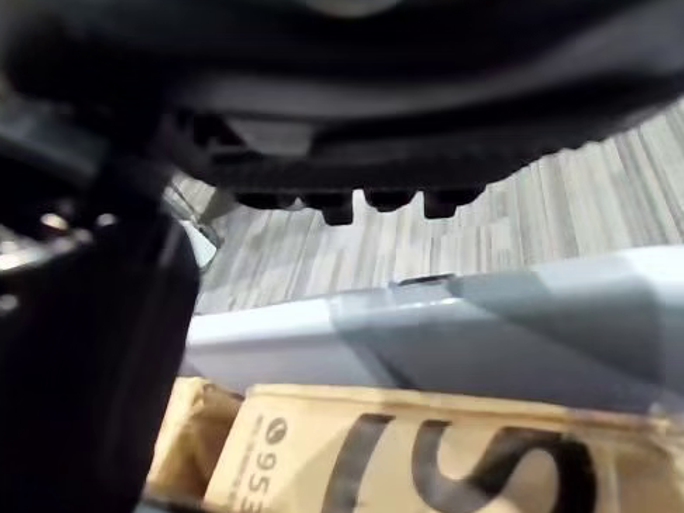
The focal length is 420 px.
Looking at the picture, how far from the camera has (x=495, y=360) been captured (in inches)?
4.96

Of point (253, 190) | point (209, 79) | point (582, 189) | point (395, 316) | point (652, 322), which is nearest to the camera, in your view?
point (209, 79)

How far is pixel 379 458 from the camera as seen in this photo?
11.3cm

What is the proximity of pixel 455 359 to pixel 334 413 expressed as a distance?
4.0 cm

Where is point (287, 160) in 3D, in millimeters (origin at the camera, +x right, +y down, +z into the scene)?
(-9, -15, 66)

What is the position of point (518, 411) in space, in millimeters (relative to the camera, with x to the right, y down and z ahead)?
(43, 38, 105)

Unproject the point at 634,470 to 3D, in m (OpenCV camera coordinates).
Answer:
(0.061, 0.044, 0.089)

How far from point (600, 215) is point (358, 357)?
824mm

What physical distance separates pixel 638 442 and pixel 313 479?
8.0 centimetres

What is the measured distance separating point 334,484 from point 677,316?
9.6 cm

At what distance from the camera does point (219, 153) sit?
62 mm

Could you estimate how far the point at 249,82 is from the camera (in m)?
0.05

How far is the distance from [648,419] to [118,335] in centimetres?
11.1

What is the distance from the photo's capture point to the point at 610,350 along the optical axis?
4.53 inches

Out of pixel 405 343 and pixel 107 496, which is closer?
pixel 107 496

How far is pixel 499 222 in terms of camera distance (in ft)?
2.97

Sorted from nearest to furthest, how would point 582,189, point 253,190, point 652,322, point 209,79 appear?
point 209,79, point 253,190, point 652,322, point 582,189

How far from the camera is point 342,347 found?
0.14m

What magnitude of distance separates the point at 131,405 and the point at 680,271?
4.86 inches

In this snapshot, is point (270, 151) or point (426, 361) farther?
point (426, 361)

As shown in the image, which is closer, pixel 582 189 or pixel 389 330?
pixel 389 330

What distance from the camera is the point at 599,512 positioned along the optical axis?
0.09 metres

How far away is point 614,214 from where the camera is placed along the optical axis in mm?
801
